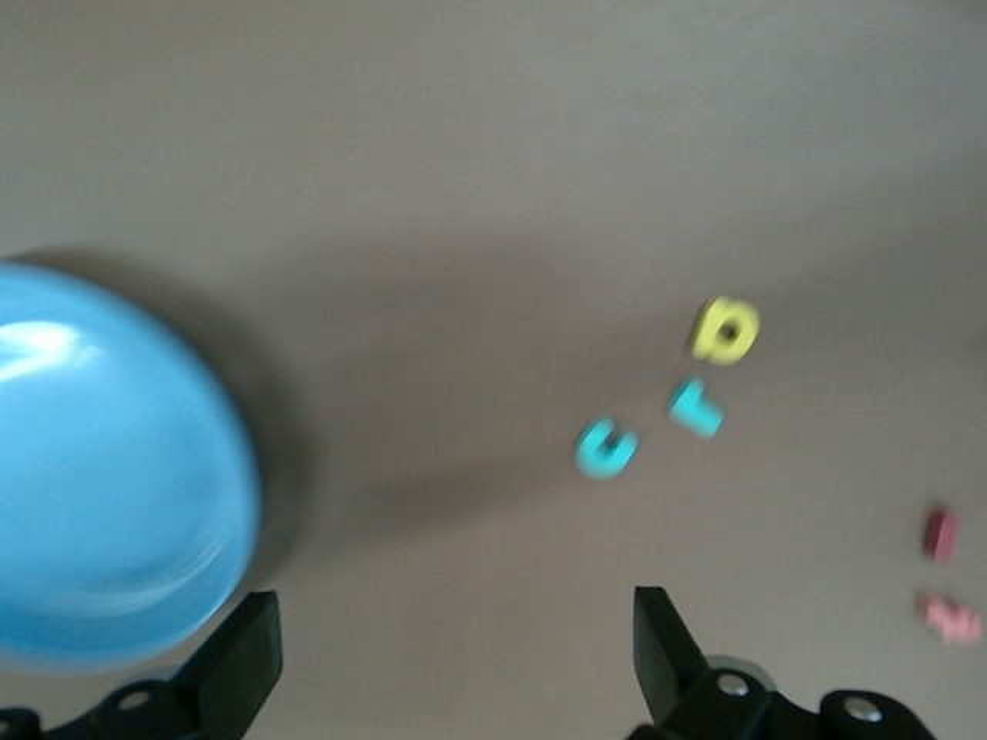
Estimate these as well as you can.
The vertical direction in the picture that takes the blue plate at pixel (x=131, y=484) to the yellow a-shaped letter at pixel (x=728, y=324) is up.
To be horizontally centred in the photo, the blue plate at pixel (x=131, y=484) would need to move right.
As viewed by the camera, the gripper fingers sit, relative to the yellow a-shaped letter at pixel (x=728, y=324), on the left.
